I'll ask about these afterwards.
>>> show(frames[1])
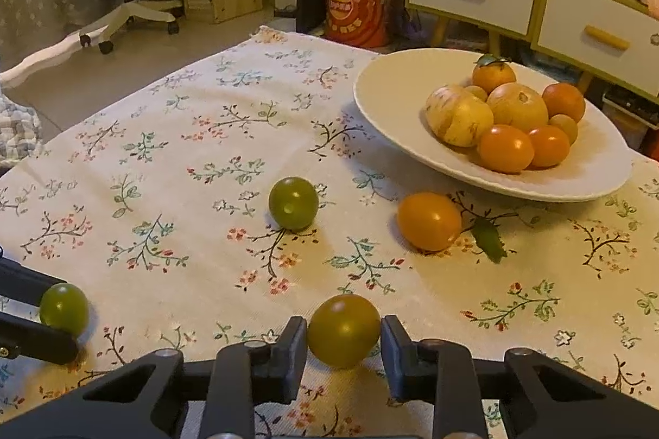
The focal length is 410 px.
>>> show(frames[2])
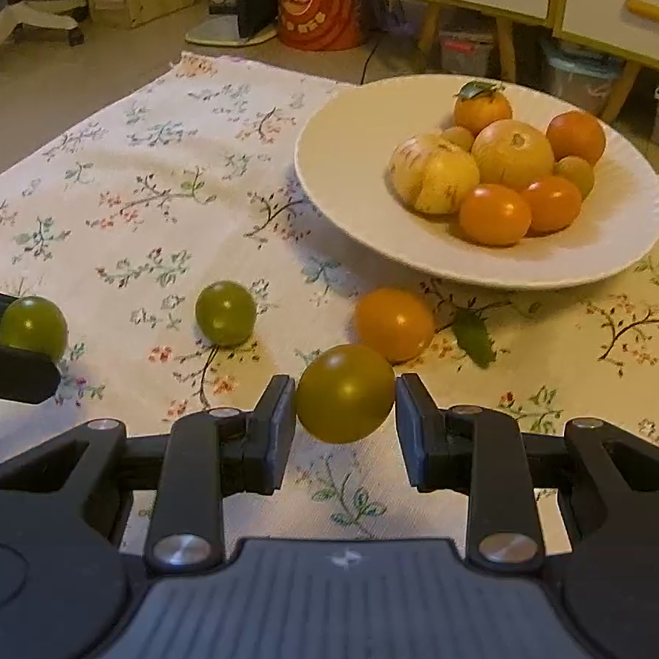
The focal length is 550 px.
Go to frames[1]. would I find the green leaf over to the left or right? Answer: right
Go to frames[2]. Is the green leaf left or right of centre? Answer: right
